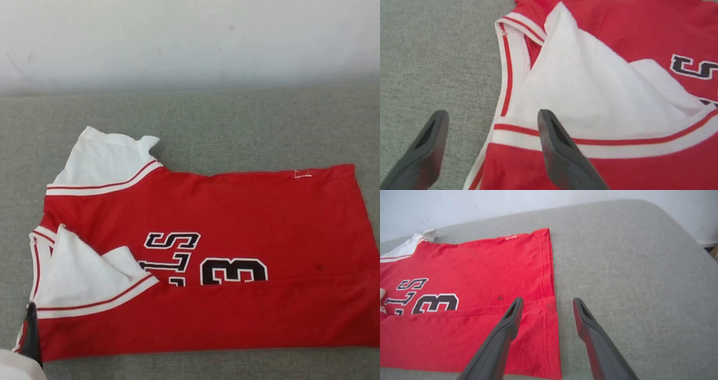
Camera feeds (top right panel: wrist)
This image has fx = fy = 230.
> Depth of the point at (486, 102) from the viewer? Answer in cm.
Around 16.2 centimetres.
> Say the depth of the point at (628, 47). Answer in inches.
Around 8.6 inches.
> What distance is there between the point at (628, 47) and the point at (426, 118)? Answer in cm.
Around 17.9 centimetres.
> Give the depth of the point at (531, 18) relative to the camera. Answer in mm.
Around 196 millimetres.
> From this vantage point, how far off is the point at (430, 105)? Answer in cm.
Around 15.0 centimetres.
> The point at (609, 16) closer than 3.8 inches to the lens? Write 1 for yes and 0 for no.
0
